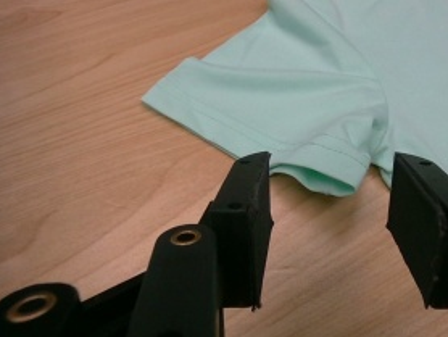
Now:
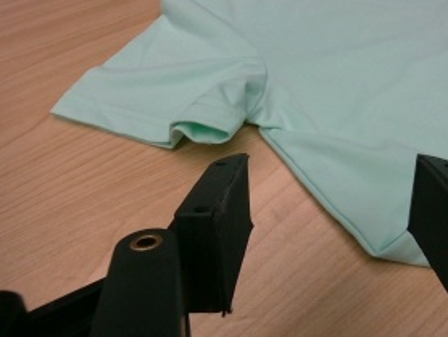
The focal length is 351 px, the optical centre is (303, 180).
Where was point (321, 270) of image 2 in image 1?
[366, 234]
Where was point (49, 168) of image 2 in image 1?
[108, 104]
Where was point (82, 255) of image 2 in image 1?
[135, 188]
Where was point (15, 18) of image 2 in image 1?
out of view
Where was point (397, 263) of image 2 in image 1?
hidden
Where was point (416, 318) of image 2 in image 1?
out of view
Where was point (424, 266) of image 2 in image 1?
out of view
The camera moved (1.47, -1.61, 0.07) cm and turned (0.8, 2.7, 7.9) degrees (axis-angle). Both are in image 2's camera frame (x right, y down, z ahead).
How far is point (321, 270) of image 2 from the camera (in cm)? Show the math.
Same point in image 1: (366, 234)
Lens distortion: small
Corrected for the turn = (366, 234) rotated by (-0.8, -2.7, -7.9) degrees = (356, 231)
Parallax in y = 231 - 270 = -39 px
Pixels from centre = 231 - 180 = 51 px
Depth = (focal length * move down - pixels from centre * move ahead) / parallax = (351 * (-1.61) - 51 * 0.07) / (-39) = (-565.11 - 3.57) / (-39) = -568.68 / (-39) = 14.6 cm
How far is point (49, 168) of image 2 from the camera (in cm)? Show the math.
Same point in image 1: (108, 104)
Lens distortion: small
Corrected for the turn = (108, 104) rotated by (-0.8, -2.7, -7.9) degrees = (78, 136)
Parallax in y = 136 - 168 = -32 px
Pixels from centre = 136 - 180 = -44 px
Depth = (focal length * move down - pixels from centre * move ahead) / parallax = (351 * (-1.61) - (-44) * 0.07) / (-32) = (-565.11 - (-3.08)) / (-32) = -562.03 / (-32) = 17.6 cm
